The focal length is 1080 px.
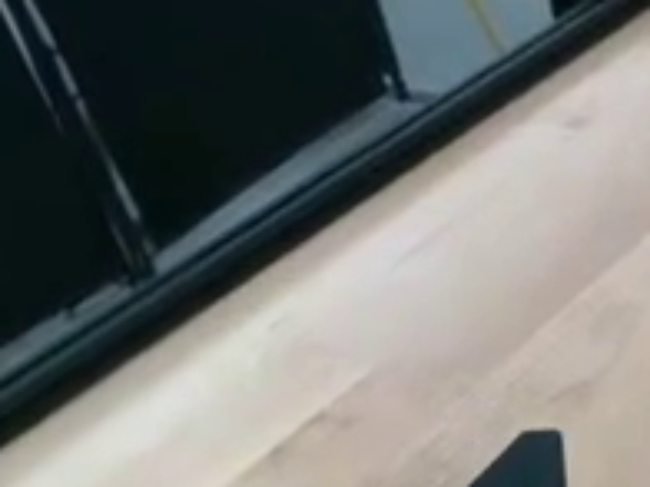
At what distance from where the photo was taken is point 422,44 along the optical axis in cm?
322.0

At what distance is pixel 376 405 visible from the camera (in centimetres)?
42.1

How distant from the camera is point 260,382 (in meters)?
0.460

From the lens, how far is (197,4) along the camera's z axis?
98.70 inches

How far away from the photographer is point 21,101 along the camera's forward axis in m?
2.292

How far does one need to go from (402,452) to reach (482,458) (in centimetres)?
3.1

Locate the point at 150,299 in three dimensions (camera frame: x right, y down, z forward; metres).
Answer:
(-0.077, 0.026, 0.520)

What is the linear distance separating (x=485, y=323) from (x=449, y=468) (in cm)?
8.6

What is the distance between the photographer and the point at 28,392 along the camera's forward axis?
488 millimetres

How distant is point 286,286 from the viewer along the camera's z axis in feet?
1.706

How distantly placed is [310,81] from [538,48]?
7.091 feet

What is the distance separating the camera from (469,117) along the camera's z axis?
613 millimetres

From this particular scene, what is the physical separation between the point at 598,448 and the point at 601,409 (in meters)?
0.022

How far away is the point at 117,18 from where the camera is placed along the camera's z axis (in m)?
2.385

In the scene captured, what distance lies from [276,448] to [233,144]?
228.7cm

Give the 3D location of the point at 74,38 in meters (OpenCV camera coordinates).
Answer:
(-0.493, -0.418, 2.334)

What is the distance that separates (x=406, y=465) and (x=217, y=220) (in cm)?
229.3

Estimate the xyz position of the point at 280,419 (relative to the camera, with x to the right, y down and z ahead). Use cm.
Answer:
(-1.6, 7.0, 43.5)
